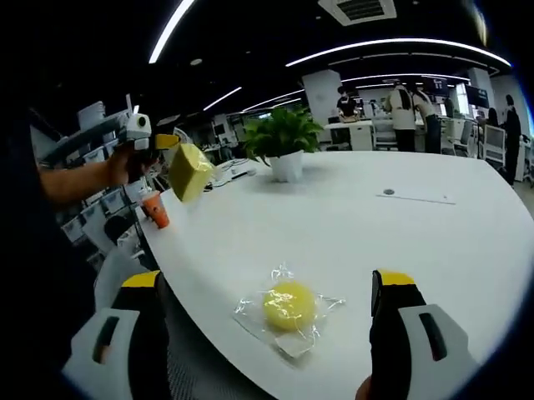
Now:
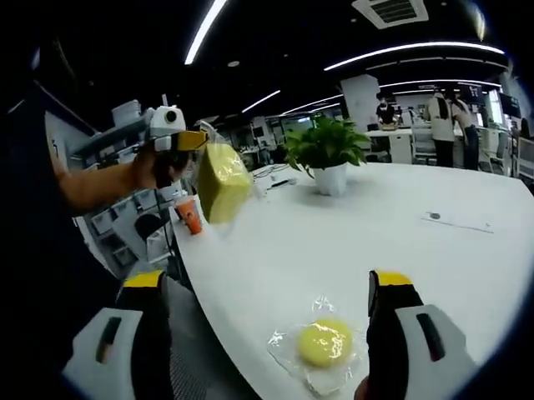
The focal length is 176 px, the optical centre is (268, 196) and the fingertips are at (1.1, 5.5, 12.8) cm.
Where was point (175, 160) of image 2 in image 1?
[150, 157]
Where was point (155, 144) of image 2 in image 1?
[135, 144]
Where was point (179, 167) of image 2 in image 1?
[149, 164]
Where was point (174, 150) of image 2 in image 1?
[152, 149]
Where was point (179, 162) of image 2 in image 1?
[151, 159]
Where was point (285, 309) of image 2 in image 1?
[248, 280]
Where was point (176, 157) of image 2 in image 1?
[151, 154]
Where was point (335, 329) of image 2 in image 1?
[296, 293]
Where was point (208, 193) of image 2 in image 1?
[180, 181]
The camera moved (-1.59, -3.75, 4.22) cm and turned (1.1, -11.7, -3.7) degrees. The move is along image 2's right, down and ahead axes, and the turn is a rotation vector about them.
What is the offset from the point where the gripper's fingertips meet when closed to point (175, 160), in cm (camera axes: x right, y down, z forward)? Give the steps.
Match in image 1: (150, 157)
Lens distortion: too large to triangulate
Depth by eye ≈ 25.8 cm
Right of the camera ≈ -15.3 cm
Down from the camera ≈ -6.0 cm
Offset = (right, down, depth) − fingertips = (-15.3, -6.0, 25.8) − (1.1, 5.5, 12.8) = (-16.4, -11.5, 13.0) cm
Between the fingers? no
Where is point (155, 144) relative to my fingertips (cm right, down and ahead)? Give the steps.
Match in image 1: (135, 144)
Lens distortion: too large to triangulate
Depth by eye ≈ 22.3 cm
Right of the camera ≈ -17.4 cm
Down from the camera ≈ -8.1 cm
Offset = (right, down, depth) − fingertips = (-17.4, -8.1, 22.3) − (1.1, 5.5, 12.8) = (-18.5, -13.6, 9.5) cm
Between the fingers? no
